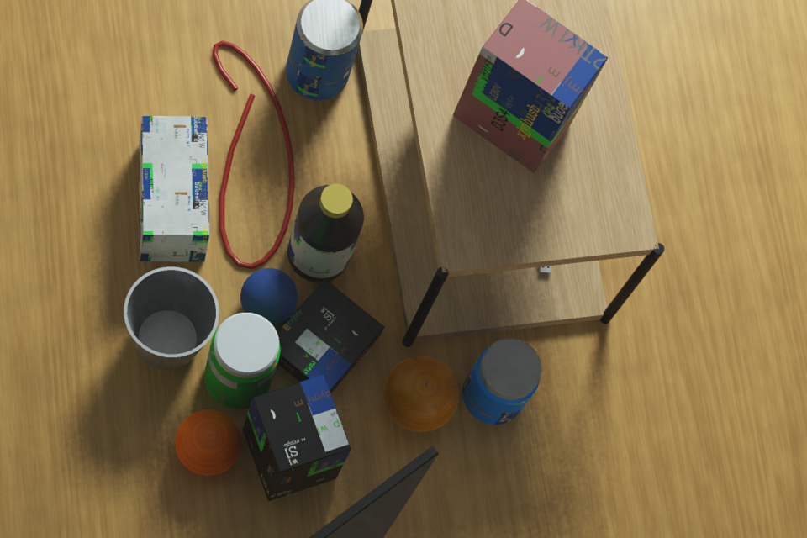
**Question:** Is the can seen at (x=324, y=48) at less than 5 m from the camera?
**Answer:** yes

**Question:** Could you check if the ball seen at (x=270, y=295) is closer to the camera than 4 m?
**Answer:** yes

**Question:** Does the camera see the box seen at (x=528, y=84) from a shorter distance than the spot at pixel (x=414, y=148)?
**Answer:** yes

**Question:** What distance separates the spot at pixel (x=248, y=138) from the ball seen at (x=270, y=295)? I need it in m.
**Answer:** 0.20 m

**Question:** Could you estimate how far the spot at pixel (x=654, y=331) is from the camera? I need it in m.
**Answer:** 2.28 m

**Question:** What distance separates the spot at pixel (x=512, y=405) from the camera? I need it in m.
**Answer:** 2.15 m

